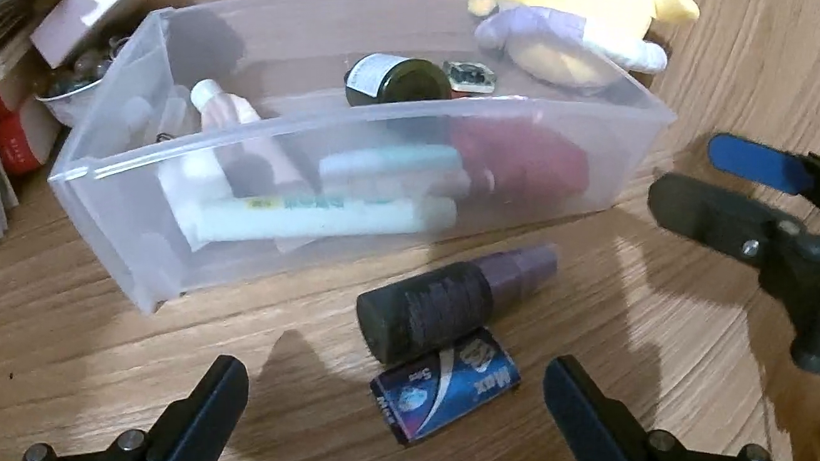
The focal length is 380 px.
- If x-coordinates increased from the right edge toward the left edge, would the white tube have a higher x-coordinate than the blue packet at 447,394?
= yes
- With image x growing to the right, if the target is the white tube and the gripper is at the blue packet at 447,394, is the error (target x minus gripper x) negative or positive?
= negative
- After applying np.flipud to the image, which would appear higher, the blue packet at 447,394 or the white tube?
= the blue packet
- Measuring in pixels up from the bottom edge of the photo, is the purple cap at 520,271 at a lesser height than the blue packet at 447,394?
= no
